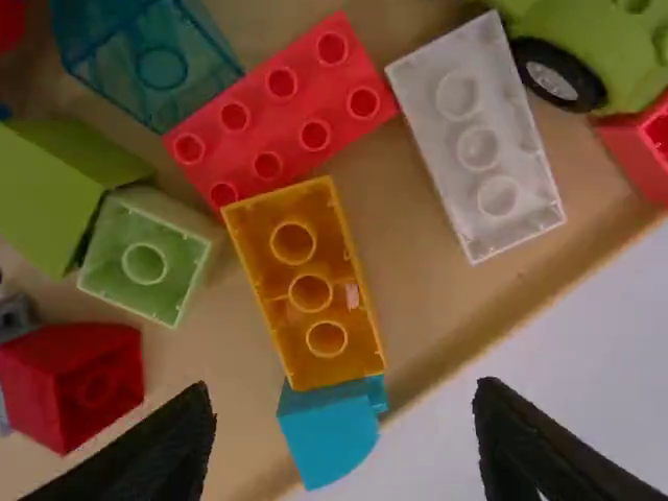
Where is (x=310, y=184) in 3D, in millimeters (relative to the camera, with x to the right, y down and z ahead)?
(-9, -19, 112)

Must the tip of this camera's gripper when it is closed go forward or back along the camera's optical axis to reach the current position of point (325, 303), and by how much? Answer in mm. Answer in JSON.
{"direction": "forward", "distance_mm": 29}

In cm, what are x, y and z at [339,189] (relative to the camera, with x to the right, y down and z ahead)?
(-0.1, -2.1, 13.4)

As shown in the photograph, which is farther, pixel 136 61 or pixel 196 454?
pixel 136 61

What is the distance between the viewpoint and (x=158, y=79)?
113 mm

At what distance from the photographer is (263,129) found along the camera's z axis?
119 mm

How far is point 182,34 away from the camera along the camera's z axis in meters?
0.110

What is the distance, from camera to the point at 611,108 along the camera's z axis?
10.7cm

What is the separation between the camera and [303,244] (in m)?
0.123

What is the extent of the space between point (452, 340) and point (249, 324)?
75mm

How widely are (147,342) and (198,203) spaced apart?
6.0cm

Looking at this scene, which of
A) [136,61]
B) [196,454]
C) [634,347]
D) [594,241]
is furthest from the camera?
[634,347]

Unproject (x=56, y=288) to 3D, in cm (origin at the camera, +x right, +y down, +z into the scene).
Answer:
(-10.5, 1.2, 14.8)

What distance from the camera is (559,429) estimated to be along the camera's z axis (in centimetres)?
6.8

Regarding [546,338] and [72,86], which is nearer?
[72,86]

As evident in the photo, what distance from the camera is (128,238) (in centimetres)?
11.7

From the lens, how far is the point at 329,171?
133 mm

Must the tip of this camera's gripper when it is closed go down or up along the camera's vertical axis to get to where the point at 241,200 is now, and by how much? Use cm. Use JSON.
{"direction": "up", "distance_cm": 4.9}

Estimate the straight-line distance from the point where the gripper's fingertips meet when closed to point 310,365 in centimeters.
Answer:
3.9

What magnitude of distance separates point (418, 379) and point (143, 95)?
0.131 meters

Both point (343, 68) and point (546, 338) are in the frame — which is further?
point (546, 338)

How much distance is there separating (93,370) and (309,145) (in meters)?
0.104

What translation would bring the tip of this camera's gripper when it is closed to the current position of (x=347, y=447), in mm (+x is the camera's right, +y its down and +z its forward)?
(1, 27, 36)

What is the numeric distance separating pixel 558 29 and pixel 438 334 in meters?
0.101

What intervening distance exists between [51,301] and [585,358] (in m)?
0.205

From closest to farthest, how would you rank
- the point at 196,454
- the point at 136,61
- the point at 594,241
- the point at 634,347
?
the point at 196,454, the point at 136,61, the point at 594,241, the point at 634,347

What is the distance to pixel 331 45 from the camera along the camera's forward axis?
0.365 ft
